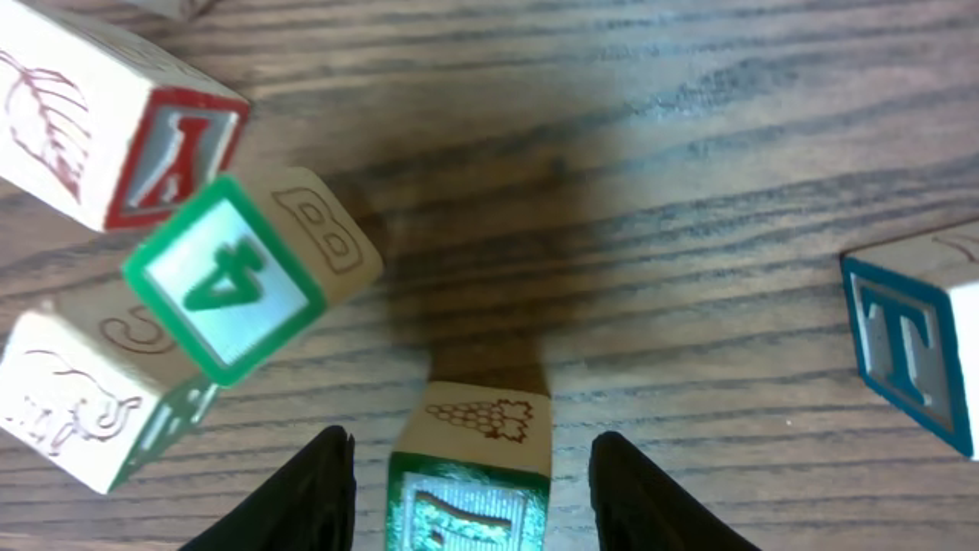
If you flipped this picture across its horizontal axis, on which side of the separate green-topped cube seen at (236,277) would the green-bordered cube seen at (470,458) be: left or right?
Right
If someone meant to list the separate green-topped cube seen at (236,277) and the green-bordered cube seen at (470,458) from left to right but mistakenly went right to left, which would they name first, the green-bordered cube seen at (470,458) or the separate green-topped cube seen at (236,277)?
The green-bordered cube
